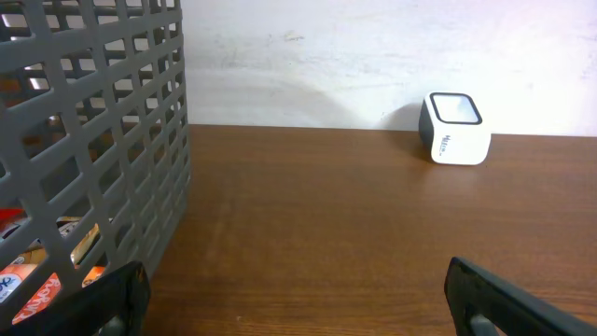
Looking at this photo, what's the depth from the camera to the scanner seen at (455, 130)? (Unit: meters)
about 0.479 meters
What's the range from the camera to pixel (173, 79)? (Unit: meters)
about 0.302 meters
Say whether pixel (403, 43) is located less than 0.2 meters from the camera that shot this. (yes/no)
no
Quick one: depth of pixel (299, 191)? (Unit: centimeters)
about 43.0 centimeters
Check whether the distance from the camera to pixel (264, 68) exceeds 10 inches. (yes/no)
yes
